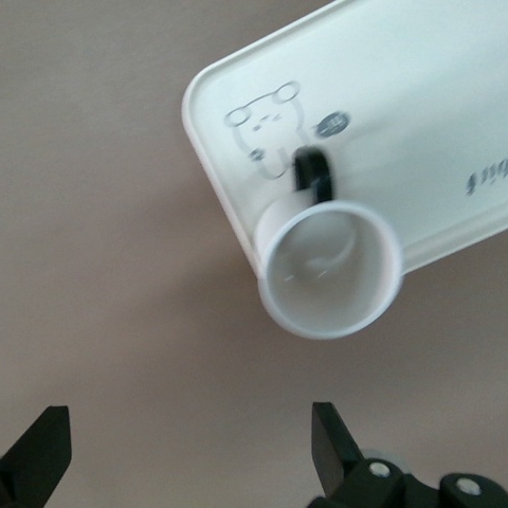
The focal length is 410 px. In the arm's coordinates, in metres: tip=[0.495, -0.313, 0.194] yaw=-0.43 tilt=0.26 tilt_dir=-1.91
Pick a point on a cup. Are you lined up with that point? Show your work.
Cup: pixel (329, 253)
Going straight down, the gripper lands at: (200, 252)
Error right in the image: about 0.111 m
Error up in the image: about -0.004 m
Image right, in the arm's axes = (cos(yaw), sin(yaw)) = (cos(-0.43), sin(-0.43)) = (0.909, -0.417)
Image up, in the arm's axes = (-sin(yaw), cos(yaw)) = (0.417, 0.909)
Move = error right * image right + error up * image up = 0.111 * (0.909, -0.417) + (-0.004) * (0.417, 0.909) = (0.099, -0.050) m
New position = tip + move = (0.495, -0.313) + (0.099, -0.050) = (0.594, -0.363) m
Length of the move = sqrt(0.099^2 + (-0.050)^2) = 0.111 m
Lined up (within 0.02 m)? 0.111 >= 0.02, so no
